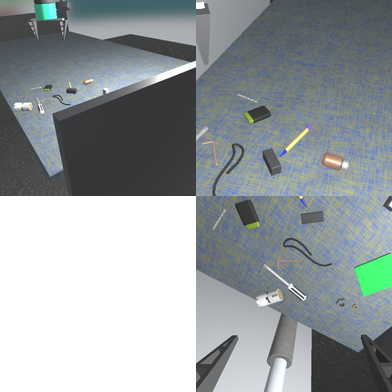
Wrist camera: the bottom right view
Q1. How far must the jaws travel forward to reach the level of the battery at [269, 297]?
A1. 22.6 cm forward.

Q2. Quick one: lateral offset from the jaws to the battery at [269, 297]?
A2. Something like 10.0 cm to the left.

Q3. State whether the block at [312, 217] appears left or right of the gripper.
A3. Looks like right.

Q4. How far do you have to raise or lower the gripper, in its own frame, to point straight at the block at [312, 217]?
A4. Nudge it 8.6 cm up.

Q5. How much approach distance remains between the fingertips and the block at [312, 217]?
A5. About 23.4 cm, forward only.

